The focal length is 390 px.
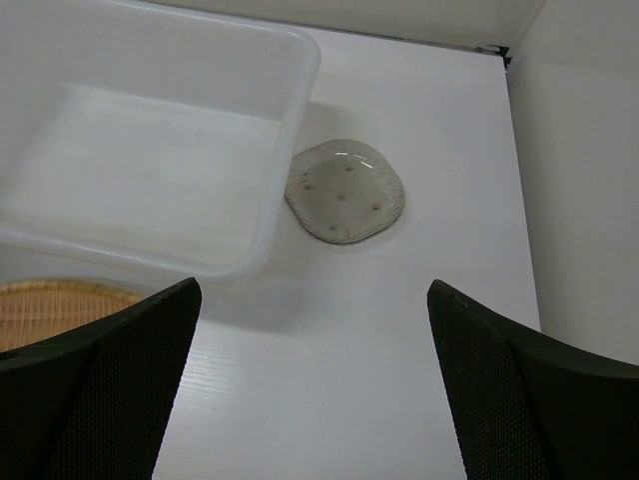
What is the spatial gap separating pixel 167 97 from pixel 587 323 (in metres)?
0.586

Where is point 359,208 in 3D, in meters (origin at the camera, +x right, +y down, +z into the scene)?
(0.039, -0.036, 0.491)

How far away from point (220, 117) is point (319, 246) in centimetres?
23.2

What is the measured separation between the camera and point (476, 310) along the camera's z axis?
108 millimetres

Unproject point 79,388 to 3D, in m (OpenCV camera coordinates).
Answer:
(-0.049, 0.030, 0.077)

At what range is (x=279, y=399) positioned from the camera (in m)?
0.391

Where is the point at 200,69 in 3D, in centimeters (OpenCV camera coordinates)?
(-16.4, -21.4, 49.8)

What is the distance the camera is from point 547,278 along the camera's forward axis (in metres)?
0.474

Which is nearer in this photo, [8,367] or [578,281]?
[8,367]

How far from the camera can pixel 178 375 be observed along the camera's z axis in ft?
0.417

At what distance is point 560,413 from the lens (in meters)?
0.063

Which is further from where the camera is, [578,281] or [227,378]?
[578,281]

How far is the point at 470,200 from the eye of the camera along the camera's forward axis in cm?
50.9

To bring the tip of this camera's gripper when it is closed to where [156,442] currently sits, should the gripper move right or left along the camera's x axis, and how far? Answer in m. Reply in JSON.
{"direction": "left", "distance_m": 0.044}

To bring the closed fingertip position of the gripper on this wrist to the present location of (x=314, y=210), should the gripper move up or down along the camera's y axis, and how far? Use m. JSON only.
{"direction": "up", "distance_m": 0.052}

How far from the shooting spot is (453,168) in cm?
52.9

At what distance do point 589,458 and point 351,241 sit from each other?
41.0 cm

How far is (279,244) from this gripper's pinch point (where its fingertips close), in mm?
317

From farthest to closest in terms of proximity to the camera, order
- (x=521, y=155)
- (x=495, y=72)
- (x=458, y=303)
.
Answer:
(x=495, y=72), (x=521, y=155), (x=458, y=303)

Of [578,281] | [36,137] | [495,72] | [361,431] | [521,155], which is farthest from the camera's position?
[495,72]

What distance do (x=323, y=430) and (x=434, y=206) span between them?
0.961ft

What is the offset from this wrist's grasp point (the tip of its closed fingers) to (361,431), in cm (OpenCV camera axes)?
(3.9, 17.2, 23.5)

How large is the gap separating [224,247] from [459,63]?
0.467m

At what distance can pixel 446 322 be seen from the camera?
123 mm

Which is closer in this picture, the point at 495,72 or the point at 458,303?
the point at 458,303

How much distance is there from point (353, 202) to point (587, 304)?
0.288m

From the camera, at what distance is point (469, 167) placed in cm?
53.1
